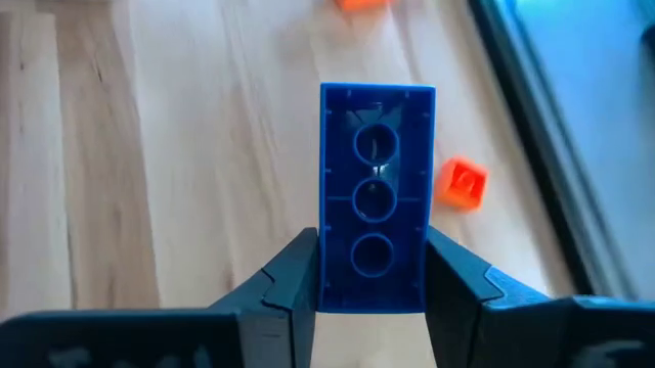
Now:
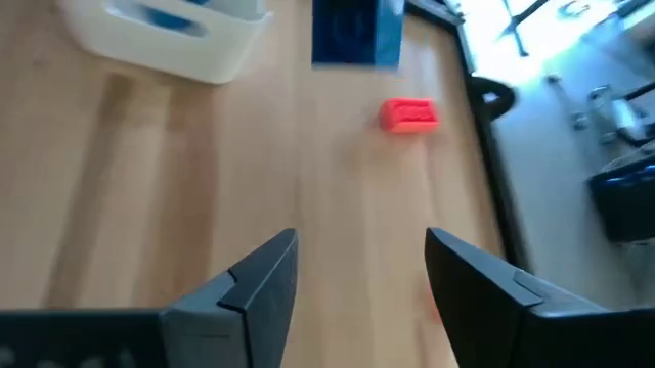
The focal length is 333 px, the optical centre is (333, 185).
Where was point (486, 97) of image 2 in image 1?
out of view
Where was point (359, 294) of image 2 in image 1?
hidden
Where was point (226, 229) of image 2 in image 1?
[160, 157]
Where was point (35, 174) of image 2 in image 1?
out of view
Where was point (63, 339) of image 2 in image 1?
on the gripper
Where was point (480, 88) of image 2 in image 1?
out of view
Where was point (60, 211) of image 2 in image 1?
out of view
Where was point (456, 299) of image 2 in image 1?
on the gripper
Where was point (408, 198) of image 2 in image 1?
[381, 81]
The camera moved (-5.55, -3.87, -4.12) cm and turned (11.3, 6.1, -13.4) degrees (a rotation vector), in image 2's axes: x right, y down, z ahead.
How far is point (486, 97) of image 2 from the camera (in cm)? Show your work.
Same point in image 1: out of view, so can't triangulate
Estimated depth ≈ 46.7 cm
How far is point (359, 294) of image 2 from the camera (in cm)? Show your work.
Same point in image 1: hidden, so can't triangulate
Estimated depth ≈ 28.4 cm
